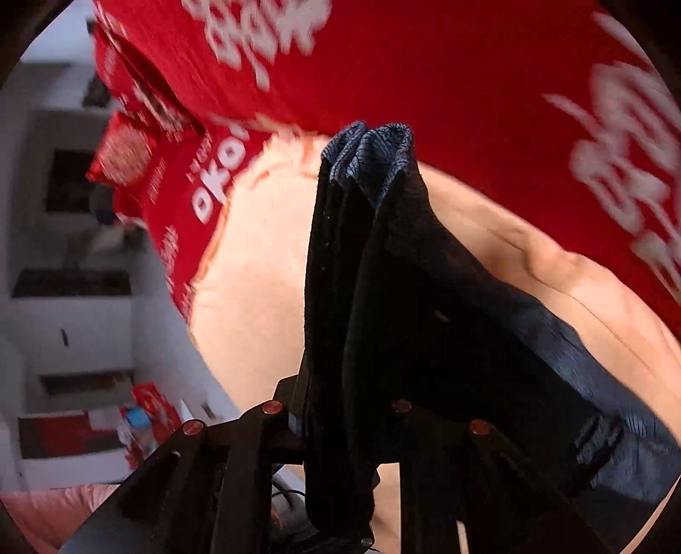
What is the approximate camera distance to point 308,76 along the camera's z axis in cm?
21.4

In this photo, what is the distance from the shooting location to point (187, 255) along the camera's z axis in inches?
22.06

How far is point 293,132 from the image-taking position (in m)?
0.343

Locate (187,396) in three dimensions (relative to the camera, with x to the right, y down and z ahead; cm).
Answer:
(-126.3, 91.5, 186.2)

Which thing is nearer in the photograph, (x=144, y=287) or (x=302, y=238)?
(x=302, y=238)

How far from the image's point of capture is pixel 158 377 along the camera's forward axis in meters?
2.294

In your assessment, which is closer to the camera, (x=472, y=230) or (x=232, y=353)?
(x=472, y=230)

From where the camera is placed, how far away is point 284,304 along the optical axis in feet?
1.130

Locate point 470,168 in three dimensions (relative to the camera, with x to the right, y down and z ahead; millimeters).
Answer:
(135, -120, 215)

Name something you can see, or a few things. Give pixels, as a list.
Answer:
- lifted pants [383, 277]

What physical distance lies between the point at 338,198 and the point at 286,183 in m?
0.286

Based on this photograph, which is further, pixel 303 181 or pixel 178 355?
pixel 178 355

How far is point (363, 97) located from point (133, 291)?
11.847ft

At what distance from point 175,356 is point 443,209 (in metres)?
2.361

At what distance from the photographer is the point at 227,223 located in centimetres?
43.7

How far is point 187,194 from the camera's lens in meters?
0.584

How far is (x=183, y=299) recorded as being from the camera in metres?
0.564

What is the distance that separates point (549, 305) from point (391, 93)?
9.73 inches
